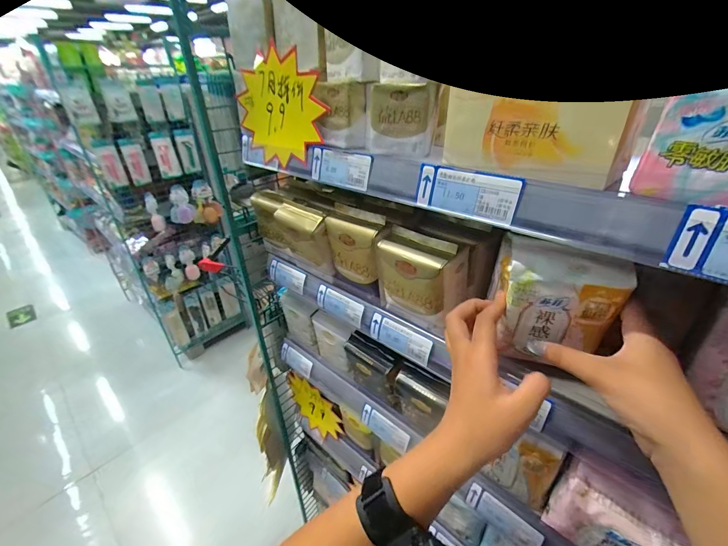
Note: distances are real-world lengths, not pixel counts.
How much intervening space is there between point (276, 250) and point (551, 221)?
0.447 metres

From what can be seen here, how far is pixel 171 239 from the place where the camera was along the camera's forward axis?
1887 millimetres

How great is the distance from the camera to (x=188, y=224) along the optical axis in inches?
75.18

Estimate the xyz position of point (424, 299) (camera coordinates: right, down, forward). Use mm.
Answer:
(68, 30, 380)

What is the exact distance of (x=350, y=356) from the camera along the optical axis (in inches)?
20.84

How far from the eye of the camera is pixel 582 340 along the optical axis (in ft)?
0.994

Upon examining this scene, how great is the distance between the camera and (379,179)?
0.362 meters

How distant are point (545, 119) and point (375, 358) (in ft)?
1.181

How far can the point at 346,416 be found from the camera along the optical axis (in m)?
0.663

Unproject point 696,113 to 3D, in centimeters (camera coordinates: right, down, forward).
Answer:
(18.7, -9.0, 19.0)

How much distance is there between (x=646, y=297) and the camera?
14.12 inches

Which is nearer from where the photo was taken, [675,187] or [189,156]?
[675,187]

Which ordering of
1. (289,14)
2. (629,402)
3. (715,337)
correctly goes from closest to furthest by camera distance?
1. (629,402)
2. (715,337)
3. (289,14)

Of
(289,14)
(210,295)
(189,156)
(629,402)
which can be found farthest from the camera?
(210,295)

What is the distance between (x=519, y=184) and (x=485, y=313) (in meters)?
0.113

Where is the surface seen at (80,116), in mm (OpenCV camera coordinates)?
(-1195, -659, 1423)

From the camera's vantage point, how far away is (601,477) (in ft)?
1.116

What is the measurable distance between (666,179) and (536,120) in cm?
8.9

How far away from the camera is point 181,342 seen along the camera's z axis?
2.065 m

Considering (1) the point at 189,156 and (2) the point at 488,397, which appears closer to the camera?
(2) the point at 488,397

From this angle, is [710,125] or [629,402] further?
[629,402]

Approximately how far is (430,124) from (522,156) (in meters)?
0.115

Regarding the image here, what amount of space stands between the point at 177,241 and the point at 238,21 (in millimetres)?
1745
